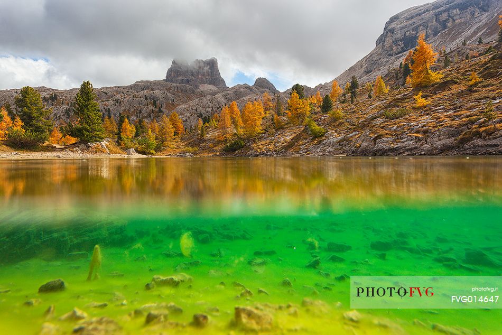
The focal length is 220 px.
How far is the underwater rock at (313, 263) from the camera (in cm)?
416.8
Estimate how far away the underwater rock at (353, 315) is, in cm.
275.8
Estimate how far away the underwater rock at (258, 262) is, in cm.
429.7
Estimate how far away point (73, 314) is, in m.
2.625
